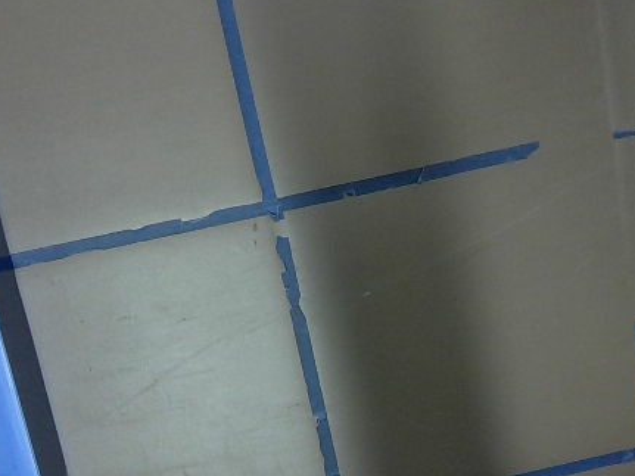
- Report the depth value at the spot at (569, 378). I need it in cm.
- 49.1 centimeters.
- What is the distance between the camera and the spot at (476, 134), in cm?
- 46.2 centimeters.
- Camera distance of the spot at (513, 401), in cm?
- 49.2 centimeters.
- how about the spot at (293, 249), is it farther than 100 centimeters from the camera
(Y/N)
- N.
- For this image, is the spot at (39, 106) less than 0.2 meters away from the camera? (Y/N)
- N.
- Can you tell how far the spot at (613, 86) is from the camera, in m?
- 0.460 meters.
